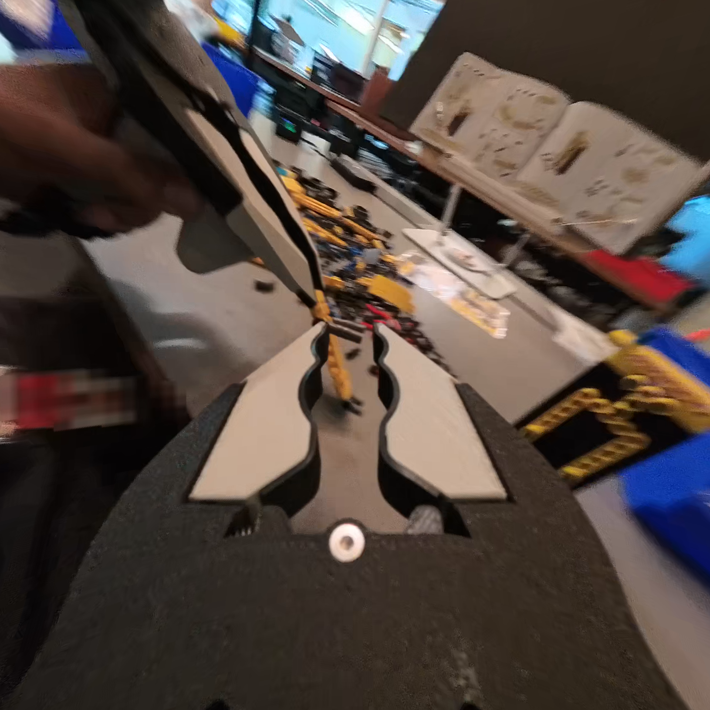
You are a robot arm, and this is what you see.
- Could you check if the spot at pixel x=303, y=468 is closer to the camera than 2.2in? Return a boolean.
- False
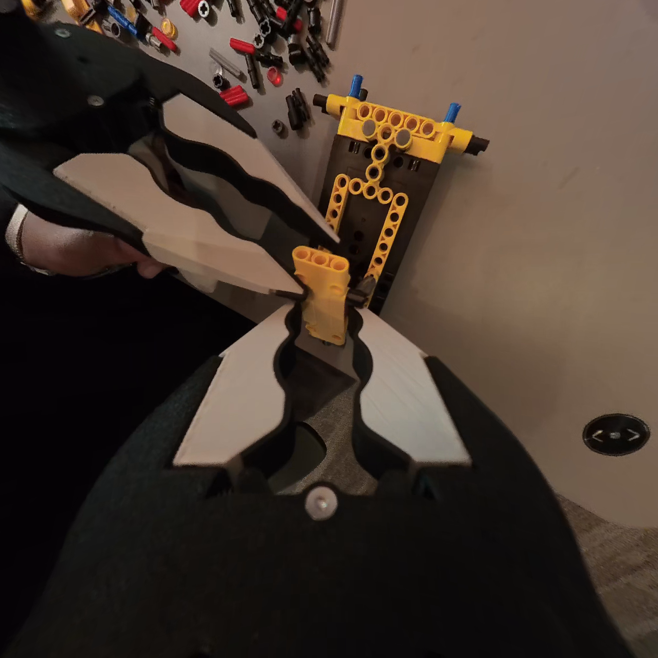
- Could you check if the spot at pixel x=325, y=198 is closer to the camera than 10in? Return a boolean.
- True
